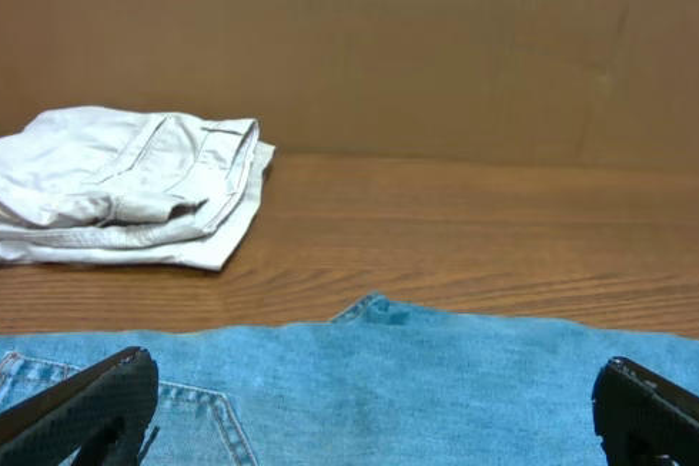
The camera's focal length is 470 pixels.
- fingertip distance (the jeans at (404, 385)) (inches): 9
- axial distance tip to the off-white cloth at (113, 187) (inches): 12
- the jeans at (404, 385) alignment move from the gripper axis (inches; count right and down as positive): 1, 6
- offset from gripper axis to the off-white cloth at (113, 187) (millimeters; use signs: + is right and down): -238, 90
